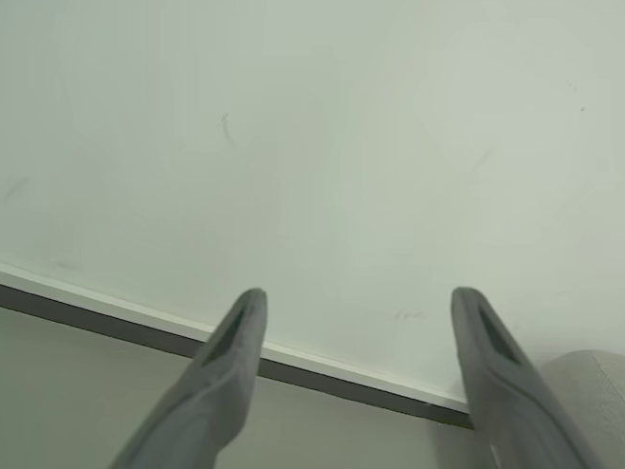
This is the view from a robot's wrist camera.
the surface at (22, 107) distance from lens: 0.528 m.
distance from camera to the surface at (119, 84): 0.525 m.
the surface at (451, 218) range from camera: 0.628 m.
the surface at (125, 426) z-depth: 0.567 m.
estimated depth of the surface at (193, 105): 0.541 m.
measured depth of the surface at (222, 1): 0.498 m.
